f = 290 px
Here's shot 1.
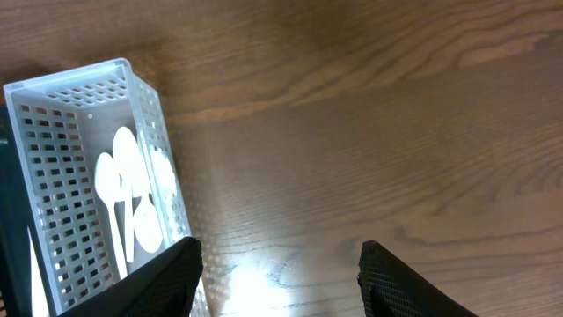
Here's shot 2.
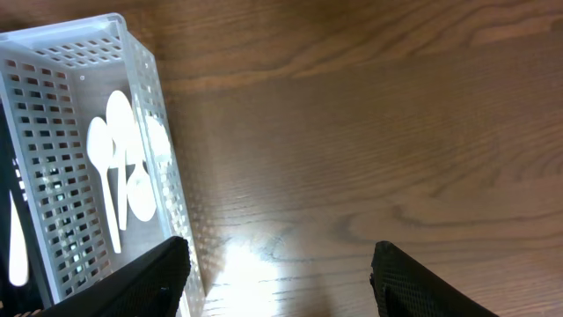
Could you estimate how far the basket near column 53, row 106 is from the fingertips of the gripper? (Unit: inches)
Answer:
13.2
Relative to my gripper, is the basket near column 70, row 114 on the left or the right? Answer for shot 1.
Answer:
left
